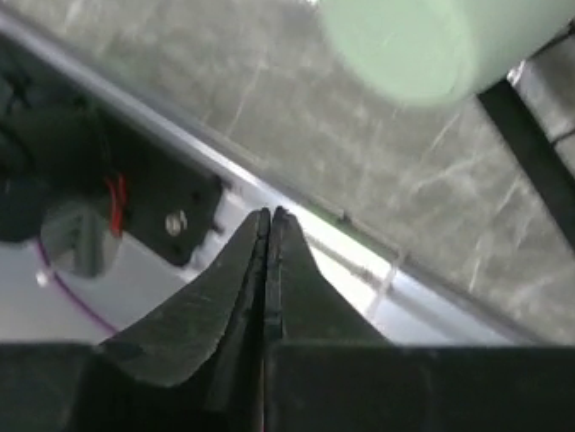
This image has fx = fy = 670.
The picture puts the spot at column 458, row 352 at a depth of 0.035 meters.
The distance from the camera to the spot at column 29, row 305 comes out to 0.510 meters.
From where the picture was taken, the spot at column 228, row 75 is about 0.362 meters away.
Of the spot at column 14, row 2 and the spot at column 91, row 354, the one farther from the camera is the spot at column 14, row 2.
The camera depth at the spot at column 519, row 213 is 0.313 meters.
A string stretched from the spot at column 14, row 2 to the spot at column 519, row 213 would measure 0.333 meters.
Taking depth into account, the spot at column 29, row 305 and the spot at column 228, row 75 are 0.260 meters apart.
